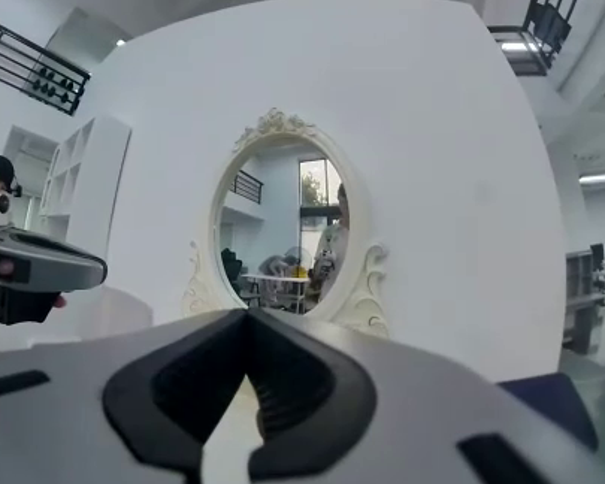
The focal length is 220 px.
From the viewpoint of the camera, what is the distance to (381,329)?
541 millimetres

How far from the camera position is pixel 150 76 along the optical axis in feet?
3.482

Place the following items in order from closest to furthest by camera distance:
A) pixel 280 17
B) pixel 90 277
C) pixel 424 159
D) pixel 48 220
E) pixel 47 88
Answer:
pixel 90 277 → pixel 424 159 → pixel 280 17 → pixel 48 220 → pixel 47 88

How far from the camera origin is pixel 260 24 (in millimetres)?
759

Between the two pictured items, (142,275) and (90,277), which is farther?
(142,275)

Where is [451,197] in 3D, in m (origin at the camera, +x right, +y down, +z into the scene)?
(0.369, -0.093, 0.525)

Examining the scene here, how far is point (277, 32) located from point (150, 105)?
34.96 inches

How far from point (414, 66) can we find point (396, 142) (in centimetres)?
27.5

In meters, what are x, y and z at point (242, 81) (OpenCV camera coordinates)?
(-0.216, -0.650, 0.749)

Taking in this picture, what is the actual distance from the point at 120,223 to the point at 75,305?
51.3cm

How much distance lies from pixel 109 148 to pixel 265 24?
110.9 cm

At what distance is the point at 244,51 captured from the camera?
77.1 cm

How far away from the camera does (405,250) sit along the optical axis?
54.9cm

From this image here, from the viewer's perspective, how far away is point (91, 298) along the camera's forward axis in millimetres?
861

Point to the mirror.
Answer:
(287, 224)

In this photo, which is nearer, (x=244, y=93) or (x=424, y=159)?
(x=424, y=159)

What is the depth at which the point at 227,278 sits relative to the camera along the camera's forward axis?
716 millimetres

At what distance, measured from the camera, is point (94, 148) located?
83.5 cm
